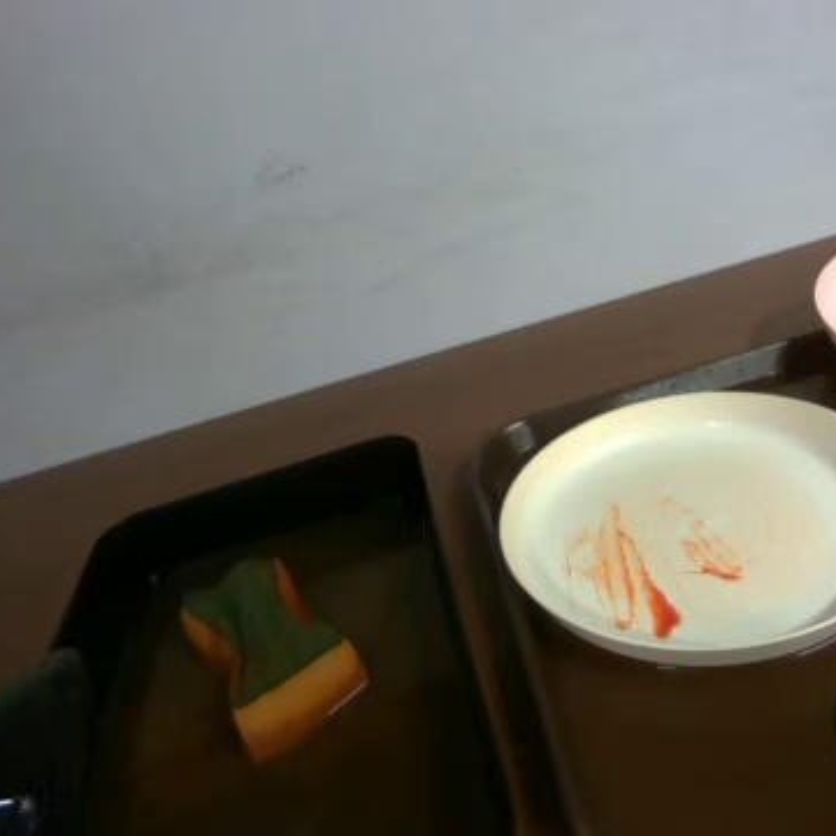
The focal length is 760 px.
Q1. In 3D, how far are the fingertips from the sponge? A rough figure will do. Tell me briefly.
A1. Close to 25 cm.

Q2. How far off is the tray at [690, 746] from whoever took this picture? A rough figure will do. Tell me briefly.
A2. Roughly 26 cm from the viewpoint.

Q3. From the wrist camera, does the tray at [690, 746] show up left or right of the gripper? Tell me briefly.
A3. From what I can see, right.

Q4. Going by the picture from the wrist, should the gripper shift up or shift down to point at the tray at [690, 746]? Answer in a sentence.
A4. Camera frame says down.

